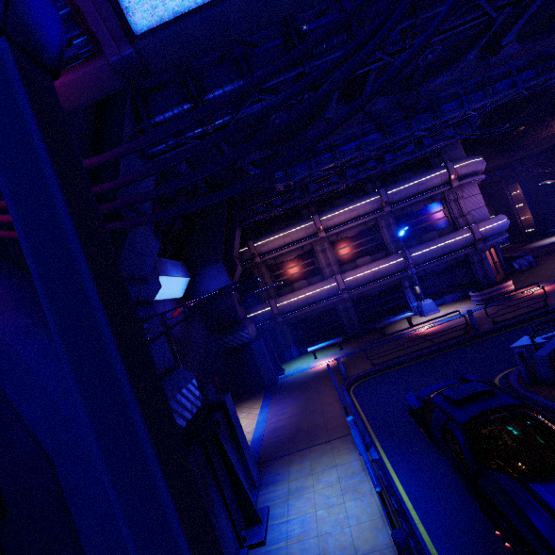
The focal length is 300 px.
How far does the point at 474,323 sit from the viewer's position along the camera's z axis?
14761 millimetres

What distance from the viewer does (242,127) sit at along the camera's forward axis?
378 centimetres

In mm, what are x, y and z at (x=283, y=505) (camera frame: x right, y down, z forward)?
(137, 5840, 7541)

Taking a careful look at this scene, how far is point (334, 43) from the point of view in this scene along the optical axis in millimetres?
7055

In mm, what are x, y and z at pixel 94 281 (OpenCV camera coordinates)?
(-571, 13, 924)

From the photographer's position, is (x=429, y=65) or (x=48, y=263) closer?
(x=48, y=263)

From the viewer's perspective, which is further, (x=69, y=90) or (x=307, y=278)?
(x=307, y=278)

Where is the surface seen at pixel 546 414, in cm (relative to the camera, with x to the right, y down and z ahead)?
(502, 257, 573)

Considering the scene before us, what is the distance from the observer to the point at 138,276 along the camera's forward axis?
25.0 feet

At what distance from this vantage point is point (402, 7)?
134 inches

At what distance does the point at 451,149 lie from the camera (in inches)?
895

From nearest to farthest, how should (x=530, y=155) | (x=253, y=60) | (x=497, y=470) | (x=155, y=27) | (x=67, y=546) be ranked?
(x=155, y=27), (x=67, y=546), (x=497, y=470), (x=253, y=60), (x=530, y=155)

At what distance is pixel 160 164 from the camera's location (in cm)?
380

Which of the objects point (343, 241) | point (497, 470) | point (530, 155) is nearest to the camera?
point (497, 470)

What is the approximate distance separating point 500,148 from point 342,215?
20.2 metres

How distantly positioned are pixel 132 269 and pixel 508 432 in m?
8.34

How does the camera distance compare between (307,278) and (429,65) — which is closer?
(429,65)

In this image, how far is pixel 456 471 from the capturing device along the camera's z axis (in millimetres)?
5972

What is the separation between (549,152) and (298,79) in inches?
1563

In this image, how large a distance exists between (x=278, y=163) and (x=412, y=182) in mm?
21007

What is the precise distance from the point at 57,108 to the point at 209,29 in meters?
3.42

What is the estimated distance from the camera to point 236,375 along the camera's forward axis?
1805cm

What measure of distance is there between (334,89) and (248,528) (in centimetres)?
892
